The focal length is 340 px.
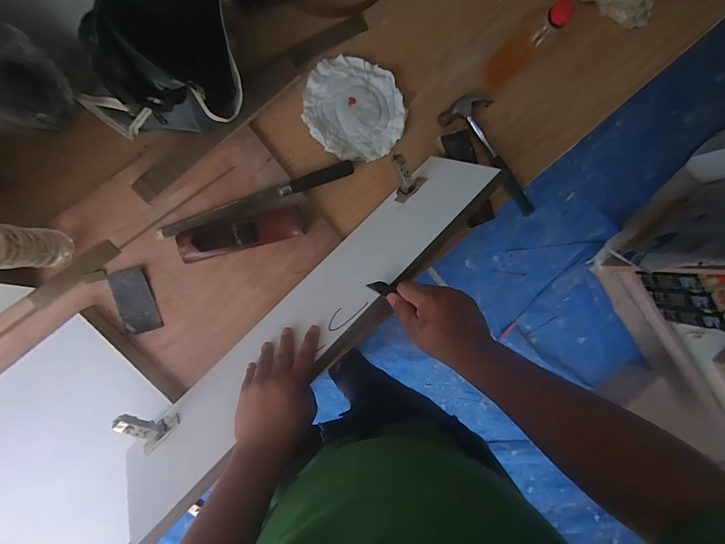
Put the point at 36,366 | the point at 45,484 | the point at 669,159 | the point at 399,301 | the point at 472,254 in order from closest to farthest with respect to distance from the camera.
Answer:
the point at 399,301, the point at 36,366, the point at 45,484, the point at 472,254, the point at 669,159

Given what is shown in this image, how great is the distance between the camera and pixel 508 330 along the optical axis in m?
1.341

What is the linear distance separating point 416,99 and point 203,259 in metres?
0.461

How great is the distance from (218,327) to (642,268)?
1340 mm

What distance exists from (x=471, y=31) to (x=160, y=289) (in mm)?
701

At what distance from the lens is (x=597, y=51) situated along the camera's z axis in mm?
653

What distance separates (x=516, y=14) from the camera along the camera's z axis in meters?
0.635

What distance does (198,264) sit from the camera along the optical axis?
539 millimetres

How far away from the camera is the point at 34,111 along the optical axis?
17.43 inches

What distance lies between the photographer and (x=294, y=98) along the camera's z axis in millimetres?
568

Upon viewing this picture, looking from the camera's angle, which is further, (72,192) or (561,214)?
(561,214)

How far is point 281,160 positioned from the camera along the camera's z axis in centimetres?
57.3

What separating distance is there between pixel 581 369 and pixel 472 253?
68.4 centimetres

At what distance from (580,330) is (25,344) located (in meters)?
1.641

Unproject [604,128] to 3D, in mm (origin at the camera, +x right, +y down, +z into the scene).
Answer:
(991, -587, 1392)

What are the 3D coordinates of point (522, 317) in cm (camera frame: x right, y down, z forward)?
(63.4, 17.9, 134.6)

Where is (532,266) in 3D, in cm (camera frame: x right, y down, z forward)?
(67.1, -2.2, 134.3)

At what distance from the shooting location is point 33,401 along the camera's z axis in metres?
0.510

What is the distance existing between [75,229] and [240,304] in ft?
0.868

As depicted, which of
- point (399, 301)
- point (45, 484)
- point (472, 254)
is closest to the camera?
point (399, 301)

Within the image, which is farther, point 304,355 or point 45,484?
point 45,484

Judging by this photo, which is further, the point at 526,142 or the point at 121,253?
the point at 526,142

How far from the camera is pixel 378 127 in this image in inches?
23.27
